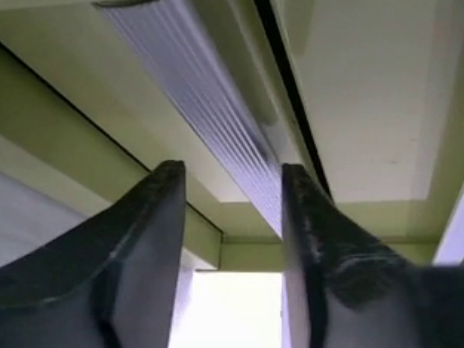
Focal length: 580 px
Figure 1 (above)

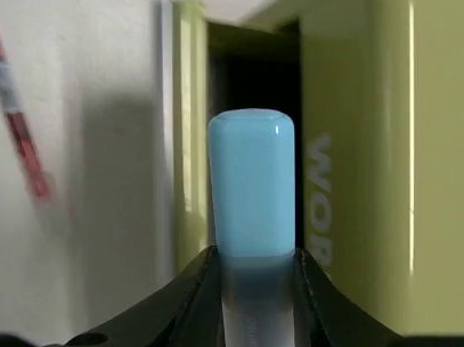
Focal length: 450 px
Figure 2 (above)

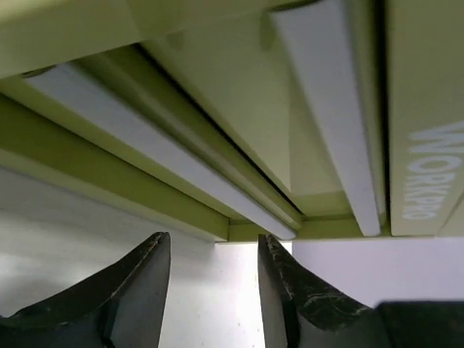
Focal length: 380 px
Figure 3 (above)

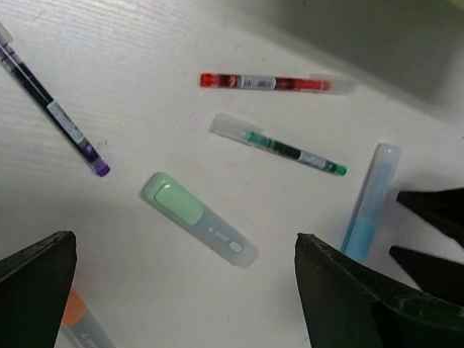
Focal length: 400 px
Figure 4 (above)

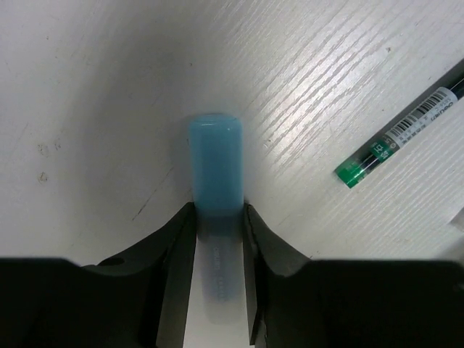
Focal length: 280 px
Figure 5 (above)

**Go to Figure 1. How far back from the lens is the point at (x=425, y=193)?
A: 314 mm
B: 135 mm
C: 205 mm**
C

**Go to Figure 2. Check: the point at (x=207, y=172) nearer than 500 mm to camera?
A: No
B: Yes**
B

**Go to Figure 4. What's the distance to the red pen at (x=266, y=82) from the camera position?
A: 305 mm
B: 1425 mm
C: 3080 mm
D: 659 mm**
A

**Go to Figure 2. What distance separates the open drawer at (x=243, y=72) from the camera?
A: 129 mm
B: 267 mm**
B

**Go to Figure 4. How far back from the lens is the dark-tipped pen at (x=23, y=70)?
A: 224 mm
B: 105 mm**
A

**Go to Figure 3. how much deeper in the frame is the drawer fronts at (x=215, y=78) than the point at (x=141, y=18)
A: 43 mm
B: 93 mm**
A

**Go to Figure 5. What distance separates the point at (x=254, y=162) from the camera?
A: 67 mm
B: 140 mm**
B

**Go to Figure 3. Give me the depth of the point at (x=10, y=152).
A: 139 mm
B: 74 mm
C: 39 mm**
A

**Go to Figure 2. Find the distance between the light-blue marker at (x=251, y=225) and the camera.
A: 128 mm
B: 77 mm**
A

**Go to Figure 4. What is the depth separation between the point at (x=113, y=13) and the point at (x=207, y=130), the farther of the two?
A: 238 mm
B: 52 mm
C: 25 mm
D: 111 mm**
B

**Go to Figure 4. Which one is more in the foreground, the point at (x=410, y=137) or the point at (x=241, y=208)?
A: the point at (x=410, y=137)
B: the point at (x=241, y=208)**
B

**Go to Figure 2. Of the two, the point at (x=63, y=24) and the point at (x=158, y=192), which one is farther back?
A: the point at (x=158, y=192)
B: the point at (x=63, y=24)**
B

